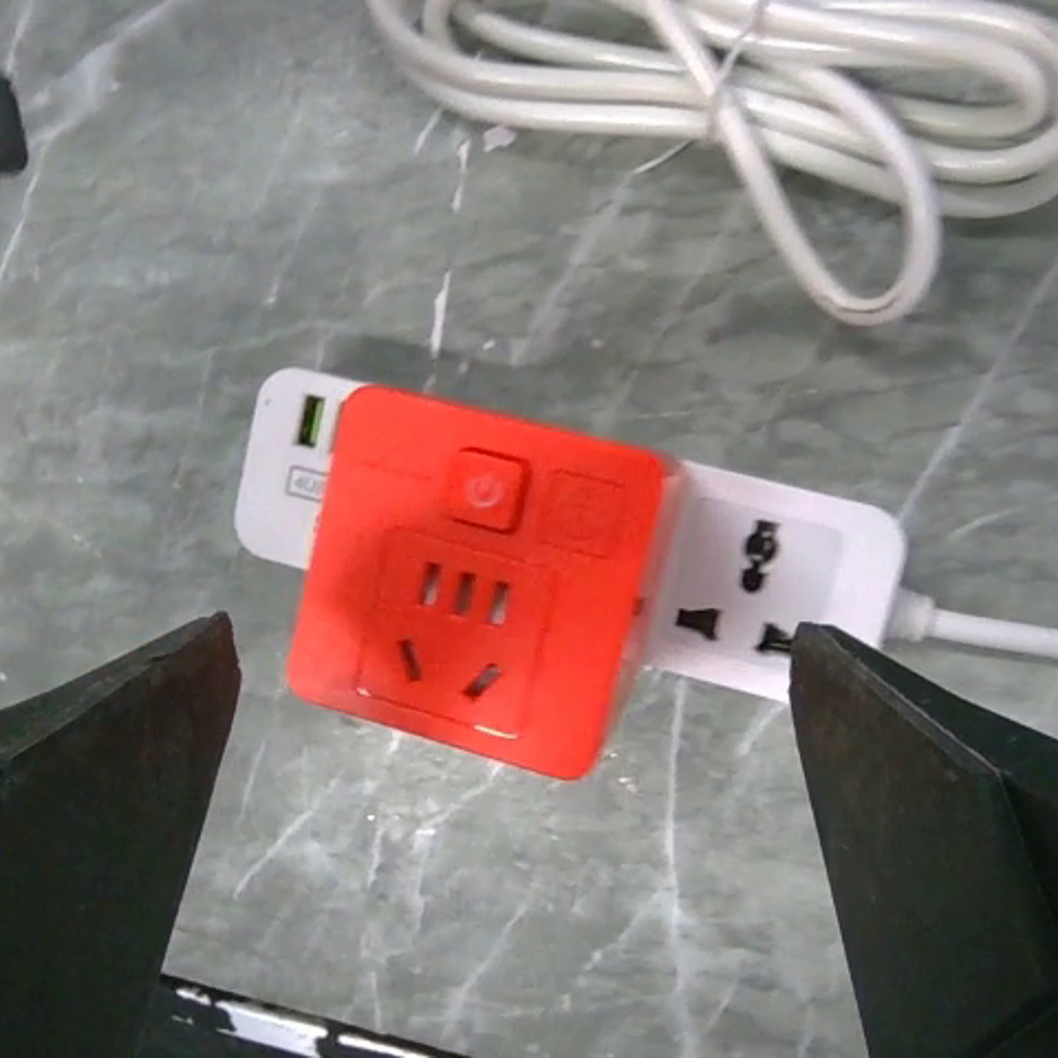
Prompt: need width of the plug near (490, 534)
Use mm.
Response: 60

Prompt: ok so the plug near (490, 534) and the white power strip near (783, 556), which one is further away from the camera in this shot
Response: white power strip

